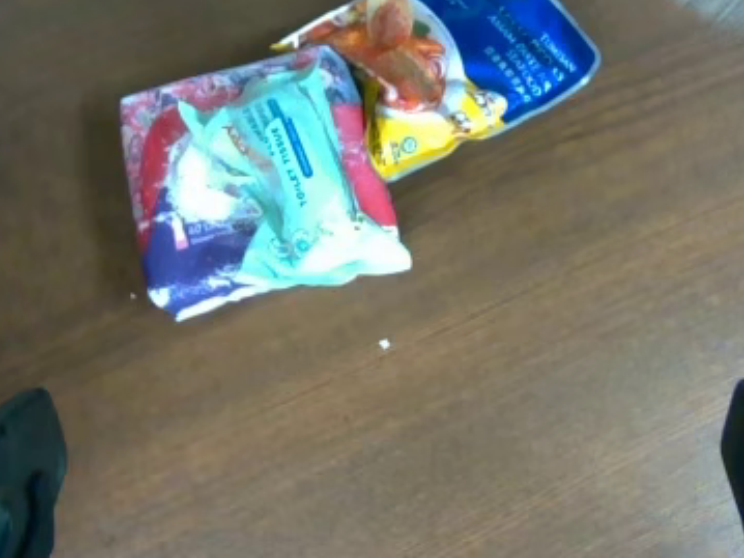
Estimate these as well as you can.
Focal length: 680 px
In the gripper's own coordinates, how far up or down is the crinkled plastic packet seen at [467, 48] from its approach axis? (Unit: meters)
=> down by 0.034
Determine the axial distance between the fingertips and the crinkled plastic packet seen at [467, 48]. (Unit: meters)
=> 0.339
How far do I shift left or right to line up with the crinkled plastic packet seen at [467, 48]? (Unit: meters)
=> right by 0.043
